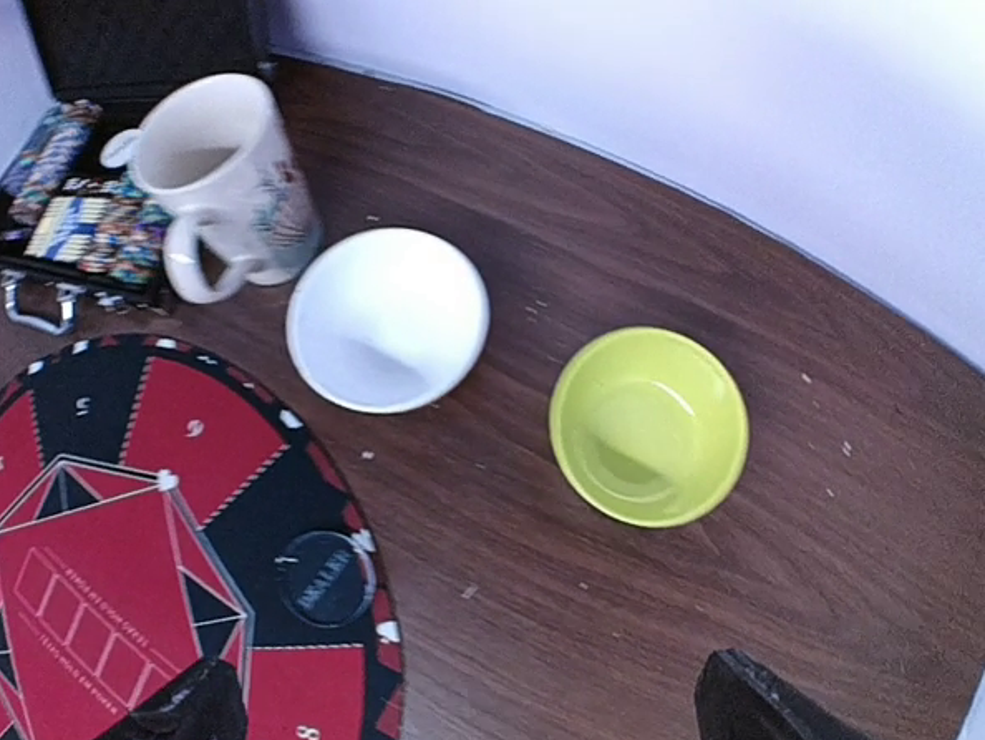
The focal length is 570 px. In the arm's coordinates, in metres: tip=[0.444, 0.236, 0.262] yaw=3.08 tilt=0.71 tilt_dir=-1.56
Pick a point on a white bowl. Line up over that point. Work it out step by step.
White bowl: pixel (390, 314)
Going straight down, the gripper lands at: (494, 602)
Offset right in the picture ≈ -0.063 m
Offset up in the picture ≈ 0.184 m
Picture right, in the arm's axes = (cos(yaw), sin(yaw)) = (cos(3.08), sin(3.08)) = (-0.998, 0.062)
Picture up, in the arm's axes = (-sin(yaw), cos(yaw)) = (-0.062, -0.998)
Move = offset right * picture right + offset up * picture up = -0.063 * (-0.998, 0.062) + 0.184 * (-0.062, -0.998) = (0.051, -0.188) m
Goal = tip + move = (0.444, 0.236) + (0.051, -0.188) = (0.495, 0.048) m
Distance to move = sqrt(0.051^2 + (-0.188)^2) = 0.195 m
Lined up before the move (within 0.02 m)? 0.195 >= 0.02, so no
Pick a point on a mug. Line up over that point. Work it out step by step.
Mug: pixel (186, 148)
Going straight down, the gripper lands at: (494, 602)
Offset right in the picture ≈ -0.187 m
Offset up in the picture ≈ 0.271 m
Picture right, in the arm's axes = (cos(yaw), sin(yaw)) = (cos(3.08), sin(3.08)) = (-0.998, 0.062)
Picture up, in the arm's axes = (-sin(yaw), cos(yaw)) = (-0.062, -0.998)
Move = offset right * picture right + offset up * picture up = -0.187 * (-0.998, 0.062) + 0.271 * (-0.062, -0.998) = (0.170, -0.282) m
Goal = tip + move = (0.444, 0.236) + (0.170, -0.282) = (0.614, -0.046) m
Distance to move = sqrt(0.170^2 + (-0.282)^2) = 0.329 m
Lined up before the move (within 0.02 m)? 0.329 >= 0.02, so no
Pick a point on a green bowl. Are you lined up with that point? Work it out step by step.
Green bowl: pixel (647, 412)
Going straight down, the gripper lands at: (494, 602)
Offset right in the picture ≈ 0.099 m
Offset up in the picture ≈ 0.112 m
Picture right, in the arm's axes = (cos(yaw), sin(yaw)) = (cos(3.08), sin(3.08)) = (-0.998, 0.062)
Picture up, in the arm's axes = (-sin(yaw), cos(yaw)) = (-0.062, -0.998)
Move = offset right * picture right + offset up * picture up = 0.099 * (-0.998, 0.062) + 0.112 * (-0.062, -0.998) = (-0.106, -0.106) m
Goal = tip + move = (0.444, 0.236) + (-0.106, -0.106) = (0.338, 0.130) m
Distance to move = sqrt((-0.106)^2 + (-0.106)^2) = 0.150 m
Lined up (within 0.02 m)? 0.150 >= 0.02, so no
